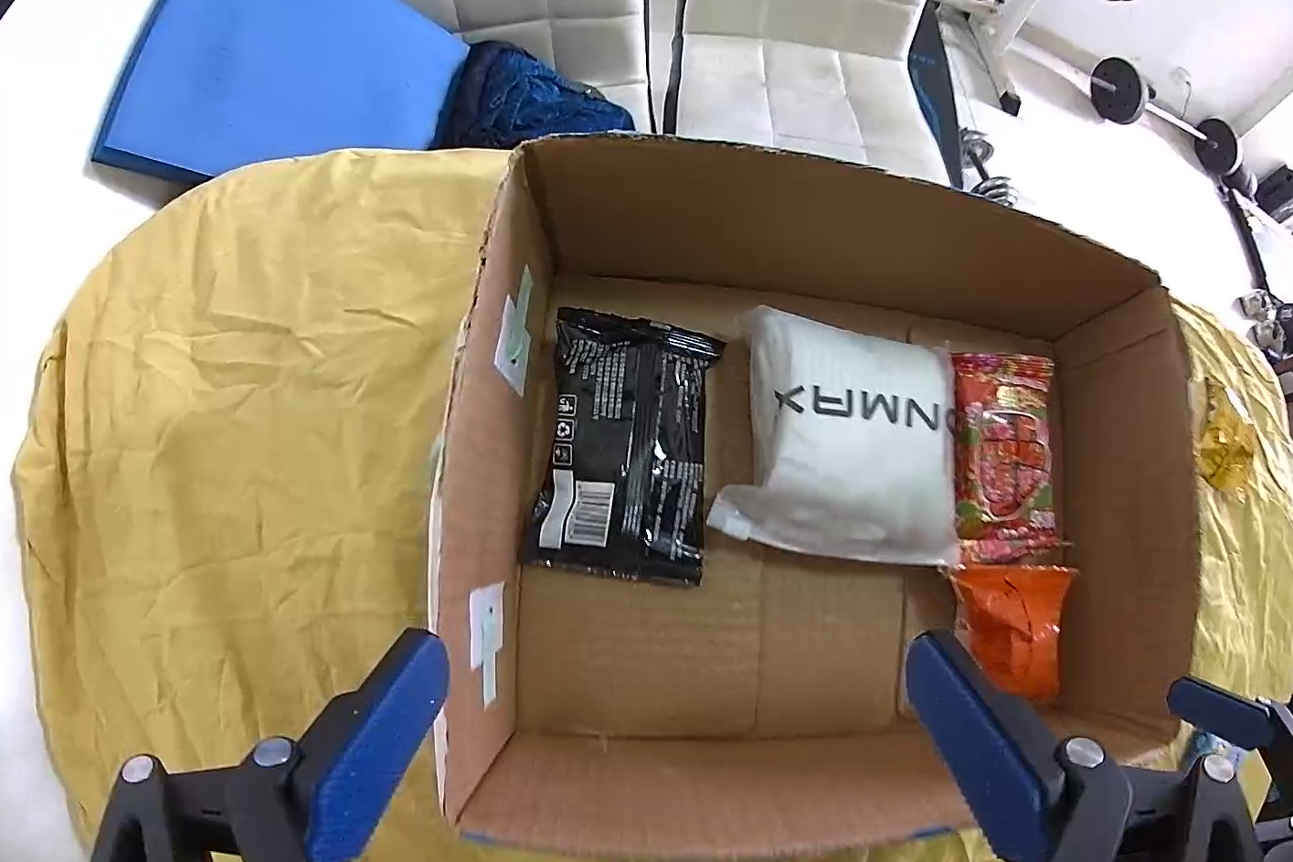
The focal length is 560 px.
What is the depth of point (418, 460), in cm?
27.2
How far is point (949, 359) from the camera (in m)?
0.250
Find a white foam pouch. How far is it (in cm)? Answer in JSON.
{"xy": [850, 414], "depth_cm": 23.1}
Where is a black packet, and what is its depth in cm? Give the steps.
Position in the image: (616, 509)
Edge pixels: (610, 575), (647, 320)
Apparent span = sqrt((647 - 610)^2 + (575 - 320)^2) = 258 px
True span: about 12.1 cm
Depth = focal length * true span / apparent span = 560 * 12.1 / 258 = 26.3 cm
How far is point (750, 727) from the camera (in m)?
0.260
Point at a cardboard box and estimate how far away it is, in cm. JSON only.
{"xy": [727, 716], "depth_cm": 25.9}
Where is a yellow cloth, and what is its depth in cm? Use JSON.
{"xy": [225, 463], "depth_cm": 26.3}
